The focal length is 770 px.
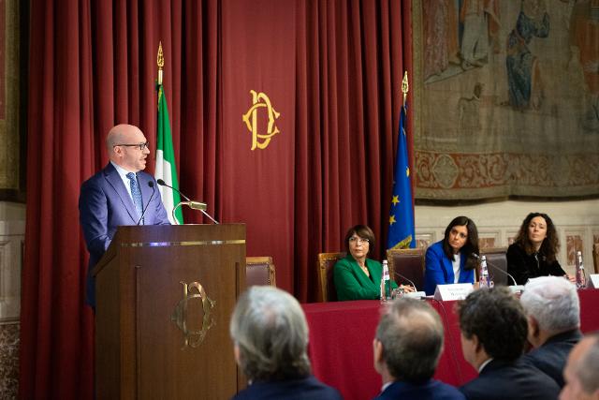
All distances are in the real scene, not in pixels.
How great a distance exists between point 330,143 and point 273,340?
4988mm

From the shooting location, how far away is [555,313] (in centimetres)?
283

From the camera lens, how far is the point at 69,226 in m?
5.36

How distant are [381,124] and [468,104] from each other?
1.47 m

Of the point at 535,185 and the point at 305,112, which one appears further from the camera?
the point at 535,185

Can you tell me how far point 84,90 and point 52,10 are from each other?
598 mm

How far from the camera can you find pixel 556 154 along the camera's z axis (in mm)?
8688

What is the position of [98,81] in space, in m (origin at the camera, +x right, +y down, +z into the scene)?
(-1.47, -0.86, 5.61)

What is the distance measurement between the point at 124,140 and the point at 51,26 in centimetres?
144

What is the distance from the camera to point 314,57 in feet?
22.3

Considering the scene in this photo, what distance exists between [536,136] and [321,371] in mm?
5525

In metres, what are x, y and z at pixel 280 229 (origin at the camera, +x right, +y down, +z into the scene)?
(-0.16, 0.25, 6.50)

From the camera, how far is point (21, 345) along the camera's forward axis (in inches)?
209

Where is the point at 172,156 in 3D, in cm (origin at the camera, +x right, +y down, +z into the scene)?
(-94, -32, 569)

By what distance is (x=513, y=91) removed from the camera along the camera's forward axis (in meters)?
8.50

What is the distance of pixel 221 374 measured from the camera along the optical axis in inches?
139

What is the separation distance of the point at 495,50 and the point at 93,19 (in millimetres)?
4551

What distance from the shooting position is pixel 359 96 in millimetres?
7008

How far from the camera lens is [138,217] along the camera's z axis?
447 cm

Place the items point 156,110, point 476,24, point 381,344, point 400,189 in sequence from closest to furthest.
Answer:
point 381,344 < point 156,110 < point 400,189 < point 476,24

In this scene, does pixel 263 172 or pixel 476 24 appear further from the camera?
pixel 476 24

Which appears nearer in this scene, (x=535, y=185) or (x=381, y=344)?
(x=381, y=344)

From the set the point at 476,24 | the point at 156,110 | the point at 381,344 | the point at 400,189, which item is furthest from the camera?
the point at 476,24
